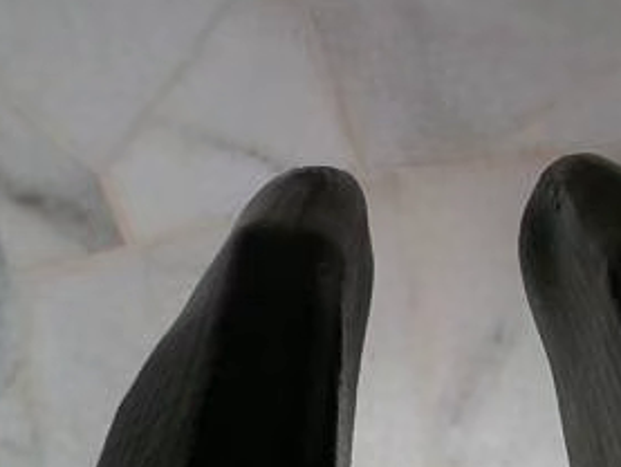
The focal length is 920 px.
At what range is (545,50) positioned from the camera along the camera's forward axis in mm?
637

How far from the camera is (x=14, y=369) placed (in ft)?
2.596

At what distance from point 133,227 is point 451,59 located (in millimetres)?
287

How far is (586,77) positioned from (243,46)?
261 mm

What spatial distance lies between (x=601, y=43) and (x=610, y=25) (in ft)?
0.046

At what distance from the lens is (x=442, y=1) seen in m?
0.655

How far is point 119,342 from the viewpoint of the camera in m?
0.765

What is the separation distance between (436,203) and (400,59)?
0.110m

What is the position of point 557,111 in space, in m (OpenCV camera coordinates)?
(0.176, -0.087, 0.639)

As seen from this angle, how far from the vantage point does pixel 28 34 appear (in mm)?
758

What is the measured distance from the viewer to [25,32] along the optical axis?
758 millimetres

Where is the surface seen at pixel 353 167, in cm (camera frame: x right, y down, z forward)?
(3.3, -5.0, 69.1)

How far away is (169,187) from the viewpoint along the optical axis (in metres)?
0.738

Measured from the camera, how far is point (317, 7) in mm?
685

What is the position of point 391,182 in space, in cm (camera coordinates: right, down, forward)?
(6.1, -3.8, 68.3)

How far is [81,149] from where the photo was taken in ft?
2.477
